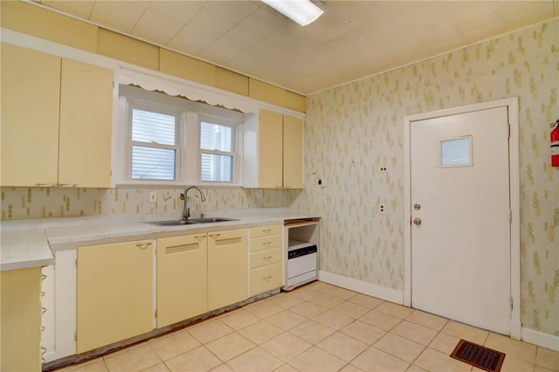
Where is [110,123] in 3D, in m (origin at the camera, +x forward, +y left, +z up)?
(2.38, 1.50, 0.55)

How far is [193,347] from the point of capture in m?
2.21

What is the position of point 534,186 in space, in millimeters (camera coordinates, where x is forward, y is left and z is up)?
(2314, -2201, -4)

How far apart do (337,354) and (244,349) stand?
2.47 ft

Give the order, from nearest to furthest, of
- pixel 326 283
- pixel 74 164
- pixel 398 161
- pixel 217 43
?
pixel 74 164
pixel 217 43
pixel 398 161
pixel 326 283

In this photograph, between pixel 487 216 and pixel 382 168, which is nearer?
pixel 487 216

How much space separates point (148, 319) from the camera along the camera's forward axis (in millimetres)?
2273

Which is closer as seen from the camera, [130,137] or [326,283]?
[130,137]

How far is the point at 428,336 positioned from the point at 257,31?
316cm

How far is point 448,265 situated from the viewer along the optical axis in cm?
276

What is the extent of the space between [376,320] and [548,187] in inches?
75.2

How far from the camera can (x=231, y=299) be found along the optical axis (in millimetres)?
2836

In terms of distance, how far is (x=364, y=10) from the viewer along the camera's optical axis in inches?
83.0

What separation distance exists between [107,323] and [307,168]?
3.04 metres

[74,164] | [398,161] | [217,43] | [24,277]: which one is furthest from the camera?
[398,161]

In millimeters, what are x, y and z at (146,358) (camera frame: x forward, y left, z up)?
(2057, 1023, -1325)

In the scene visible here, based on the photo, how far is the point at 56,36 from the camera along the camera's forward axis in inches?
84.1

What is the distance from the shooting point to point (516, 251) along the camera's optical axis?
7.79ft

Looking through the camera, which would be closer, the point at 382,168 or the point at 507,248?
the point at 507,248

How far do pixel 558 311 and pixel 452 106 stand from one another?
200cm

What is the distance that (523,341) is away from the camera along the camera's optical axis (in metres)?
2.31

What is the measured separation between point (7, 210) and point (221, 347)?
80.8 inches

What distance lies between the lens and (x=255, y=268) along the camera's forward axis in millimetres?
3094
